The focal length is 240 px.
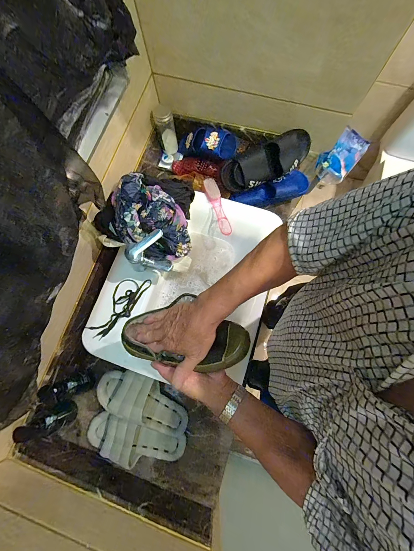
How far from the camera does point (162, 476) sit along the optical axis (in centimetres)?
67.0

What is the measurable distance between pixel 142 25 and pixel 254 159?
1.429ft

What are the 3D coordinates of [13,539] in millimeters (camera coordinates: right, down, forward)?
(-354, 484, 434)

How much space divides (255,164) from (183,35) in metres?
0.36

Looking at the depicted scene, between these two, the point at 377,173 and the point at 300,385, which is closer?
the point at 300,385

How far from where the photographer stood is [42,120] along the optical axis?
37.9cm

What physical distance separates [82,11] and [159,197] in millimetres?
319

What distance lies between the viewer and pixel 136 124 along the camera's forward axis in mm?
791

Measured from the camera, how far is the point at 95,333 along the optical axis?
25.77 inches

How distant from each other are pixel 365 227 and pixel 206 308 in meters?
0.25

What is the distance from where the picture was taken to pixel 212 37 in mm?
588

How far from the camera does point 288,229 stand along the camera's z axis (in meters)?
0.37

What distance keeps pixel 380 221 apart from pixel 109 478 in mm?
844

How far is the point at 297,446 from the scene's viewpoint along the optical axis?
381 millimetres

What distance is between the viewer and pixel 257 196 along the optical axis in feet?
2.57

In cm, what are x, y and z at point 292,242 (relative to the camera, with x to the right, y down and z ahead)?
(12.8, -4.9, 35.6)

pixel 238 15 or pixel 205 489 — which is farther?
pixel 205 489

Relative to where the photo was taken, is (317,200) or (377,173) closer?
(377,173)

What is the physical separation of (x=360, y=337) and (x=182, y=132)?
2.849ft

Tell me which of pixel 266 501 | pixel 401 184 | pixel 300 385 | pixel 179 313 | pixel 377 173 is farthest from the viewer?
pixel 377 173

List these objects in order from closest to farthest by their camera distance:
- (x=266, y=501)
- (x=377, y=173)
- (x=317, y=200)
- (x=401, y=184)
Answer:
(x=401, y=184)
(x=266, y=501)
(x=377, y=173)
(x=317, y=200)

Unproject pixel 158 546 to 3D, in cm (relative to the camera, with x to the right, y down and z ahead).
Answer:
(-10.4, 58.1, 50.8)

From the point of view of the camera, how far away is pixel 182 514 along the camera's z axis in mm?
599
